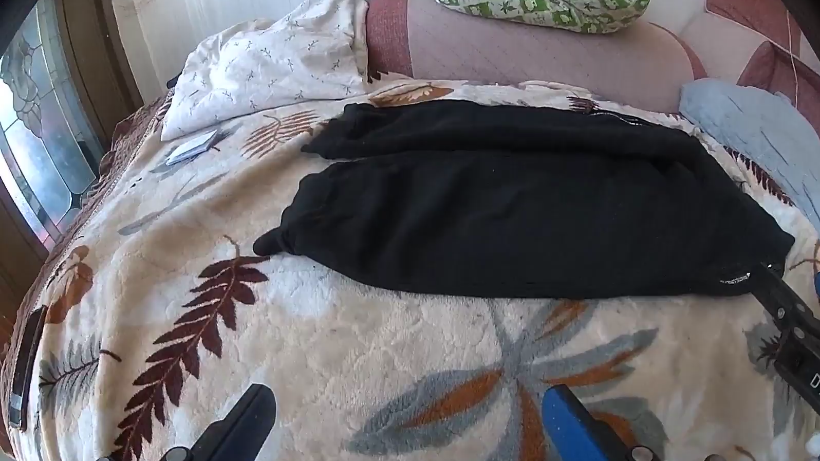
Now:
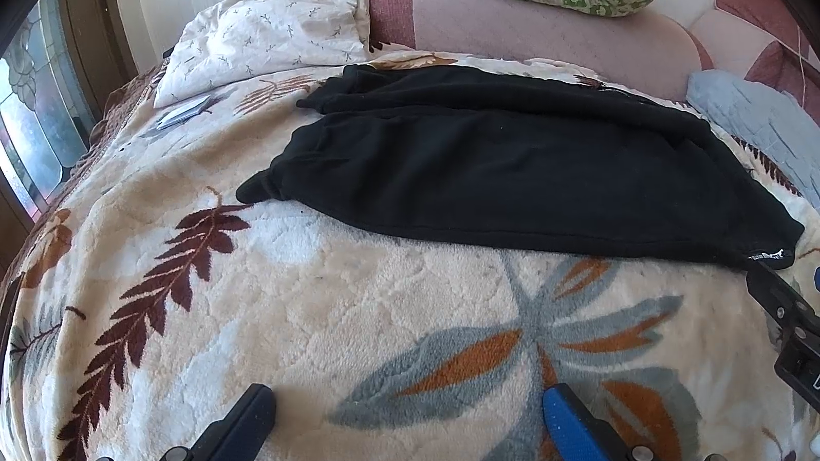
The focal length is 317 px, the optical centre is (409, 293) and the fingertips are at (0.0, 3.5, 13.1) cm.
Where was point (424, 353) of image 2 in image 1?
[421, 393]
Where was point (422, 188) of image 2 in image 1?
[419, 243]
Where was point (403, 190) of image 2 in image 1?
[402, 246]
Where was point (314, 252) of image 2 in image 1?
[327, 306]
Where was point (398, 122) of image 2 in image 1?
[397, 171]
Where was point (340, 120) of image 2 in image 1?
[343, 171]
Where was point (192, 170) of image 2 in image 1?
[209, 219]
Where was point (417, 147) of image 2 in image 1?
[414, 198]
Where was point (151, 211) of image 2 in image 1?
[174, 260]
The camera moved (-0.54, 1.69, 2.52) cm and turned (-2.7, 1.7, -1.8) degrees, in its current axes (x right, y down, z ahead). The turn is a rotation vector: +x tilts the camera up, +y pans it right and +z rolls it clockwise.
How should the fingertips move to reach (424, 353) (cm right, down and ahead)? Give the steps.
In image 1: (421, 393)
Lens distortion: too large to triangulate
Depth ≈ 11.7 cm
Right of the camera = (x - centre x) * depth / focal length = (424 - 409) * 11.7 / 317 = 0.6 cm
Down from the camera = (y - centre y) * depth / focal length = (353 - 293) * 11.7 / 317 = 2.2 cm
Offset = (right, down, depth) - fingertips = (0.6, 2.2, 11.7) - (0.0, 3.5, 13.1) = (0.6, -1.3, -1.4) cm
Would closing now pinch that exact spot? maybe
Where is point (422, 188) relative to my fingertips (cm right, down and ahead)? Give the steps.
In image 1: (419, 243)
Lens distortion: too large to triangulate
Depth ≈ 16.2 cm
Right of the camera ≈ 0.7 cm
Down from the camera ≈ -5.6 cm
Offset = (right, down, depth) - fingertips = (0.7, -5.6, 16.2) - (0.0, 3.5, 13.1) = (0.7, -9.1, 3.1) cm
Would closing now pinch that exact spot? no
